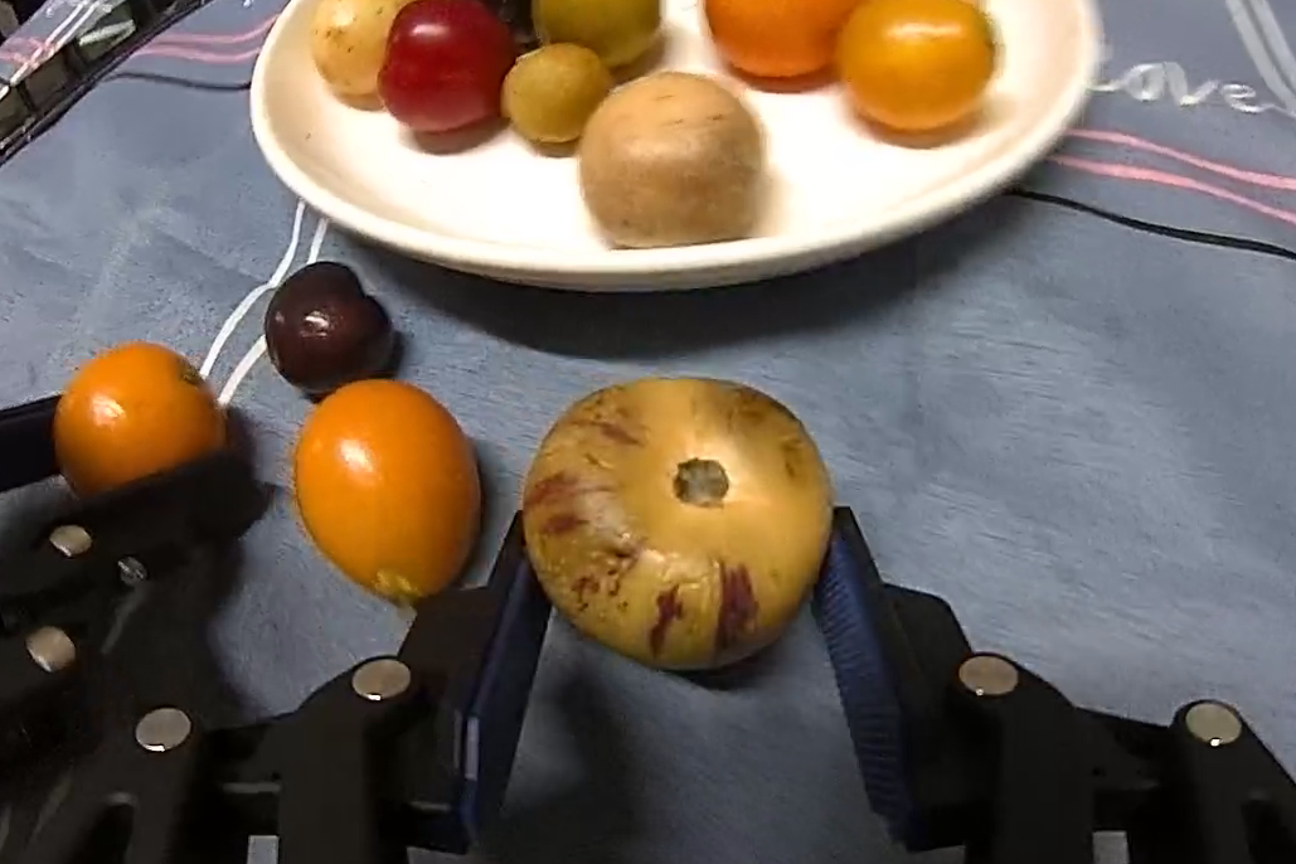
Question: Toward the wrinkled dark fruit at <331, 334> in the image: is the pale yellow fruit at <674, 499> moved up or down?
(A) up
(B) down
Answer: (A) up

Question: Left or right: which way does the wrinkled dark fruit at <331, 334> travel to reach the pale yellow fruit at <674, 499> in this shot?
(A) left
(B) right
Answer: (B) right

Question: Compared with 8 cm, is the pale yellow fruit at <674, 499> narrower?
(A) Yes
(B) No
Answer: (A) Yes

Question: Assuming the white plate at <499, 208> stays put, should the pale yellow fruit at <674, 499> be carried down or up in the picture to reach it?
(A) down
(B) up
Answer: (B) up

Question: The white plate at <499, 208> is where the pale yellow fruit at <674, 499> needs to go. Does it have to move closer to the camera or farther from the camera?
(A) closer
(B) farther
Answer: (B) farther

